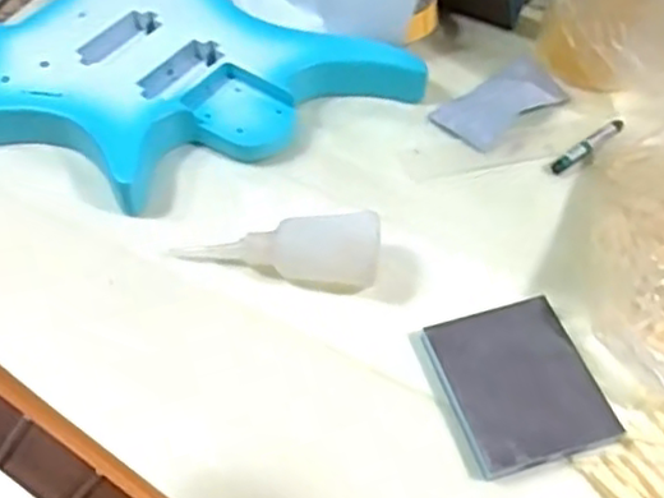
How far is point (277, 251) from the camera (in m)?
0.60
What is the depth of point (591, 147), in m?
0.69
